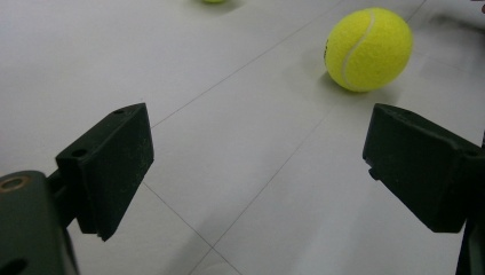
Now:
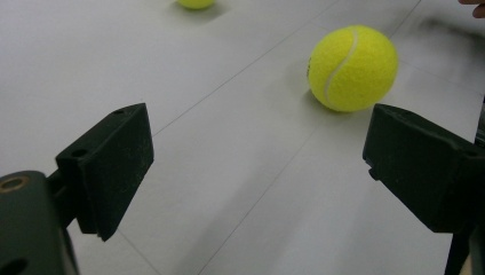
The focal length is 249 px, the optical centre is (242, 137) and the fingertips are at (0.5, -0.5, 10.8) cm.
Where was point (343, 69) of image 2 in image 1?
[361, 46]
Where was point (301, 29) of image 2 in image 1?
[313, 21]
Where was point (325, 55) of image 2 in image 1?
[343, 34]
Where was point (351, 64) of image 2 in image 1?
[369, 41]
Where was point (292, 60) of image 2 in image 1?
[306, 47]
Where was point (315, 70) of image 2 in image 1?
[333, 50]
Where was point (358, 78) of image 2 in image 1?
[375, 54]
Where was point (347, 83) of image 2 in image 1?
[364, 59]
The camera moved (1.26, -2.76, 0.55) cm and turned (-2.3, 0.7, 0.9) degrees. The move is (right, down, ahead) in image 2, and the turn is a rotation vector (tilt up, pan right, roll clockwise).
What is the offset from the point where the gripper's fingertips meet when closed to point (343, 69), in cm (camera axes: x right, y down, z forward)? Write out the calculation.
In image 1: (361, 46)
Lens distortion: small
Without the rotation = (361, 46) rotated by (2.3, -0.7, -0.9) degrees = (358, 33)
Disparity in y = 33 - 69 = -36 px
Pixels from centre = 33 - 137 = -104 px
Depth = (focal length * move down - pixels from centre * move ahead) / disparity = (249 * (-2.76) - (-104) * 0.55) / (-36) = (-687.24 - (-57.2)) / (-36) = -630.04 / (-36) = 17.5 cm
Right of the camera = (x - centre x) * depth / focal length = (343 - 242) * 17.5 / 249 = 7.1 cm
Down from the camera = (y - centre y) * depth / focal length = (69 - 137) * 17.5 / 249 = -4.8 cm
From the fingertips = (right, down, depth) - fingertips = (7.1, -4.8, 17.5) - (0.5, -0.5, 10.8) = (6.6, -4.3, 6.7) cm
Between the fingers? no
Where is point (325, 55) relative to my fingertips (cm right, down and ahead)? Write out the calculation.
In image 1: (343, 34)
Lens distortion: small
Without the rotation = (343, 34) rotated by (2.3, -0.7, -0.9) degrees = (340, 21)
Disparity in y = 21 - 55 = -34 px
Pixels from centre = 21 - 137 = -116 px
Depth = (focal length * move down - pixels from centre * move ahead) / disparity = (249 * (-2.76) - (-116) * 0.55) / (-34) = (-687.24 - (-63.8)) / (-34) = -623.44 / (-34) = 18.3 cm
Right of the camera = (x - centre x) * depth / focal length = (325 - 242) * 18.3 / 249 = 6.1 cm
Down from the camera = (y - centre y) * depth / focal length = (55 - 137) * 18.3 / 249 = -6.0 cm
From the fingertips = (right, down, depth) - fingertips = (6.1, -6.0, 18.3) - (0.5, -0.5, 10.8) = (5.6, -5.5, 7.5) cm
Between the fingers? no
